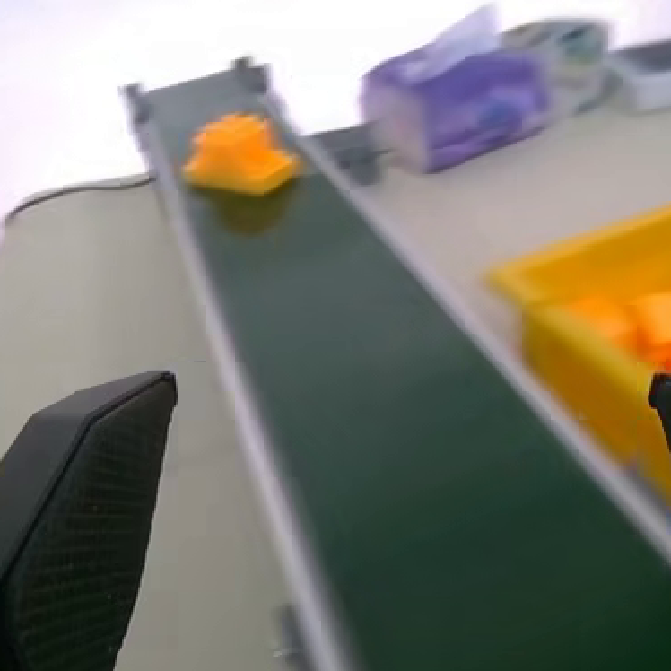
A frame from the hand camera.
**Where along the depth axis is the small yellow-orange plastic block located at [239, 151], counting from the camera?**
15.5 in

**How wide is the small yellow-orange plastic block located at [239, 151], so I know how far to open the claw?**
2.5 in

